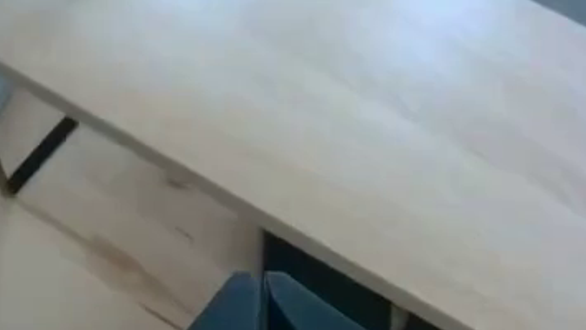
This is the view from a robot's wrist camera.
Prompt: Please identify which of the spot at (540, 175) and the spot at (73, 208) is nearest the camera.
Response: The spot at (540, 175).

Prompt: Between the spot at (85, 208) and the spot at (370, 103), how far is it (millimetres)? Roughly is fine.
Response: 198mm.

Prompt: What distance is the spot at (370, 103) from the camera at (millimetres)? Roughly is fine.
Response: 266mm.

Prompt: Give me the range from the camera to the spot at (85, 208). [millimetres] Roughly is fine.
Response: 342mm.

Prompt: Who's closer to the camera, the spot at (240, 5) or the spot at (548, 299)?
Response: The spot at (548, 299).

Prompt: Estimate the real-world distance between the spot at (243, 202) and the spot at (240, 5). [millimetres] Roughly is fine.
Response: 108mm.

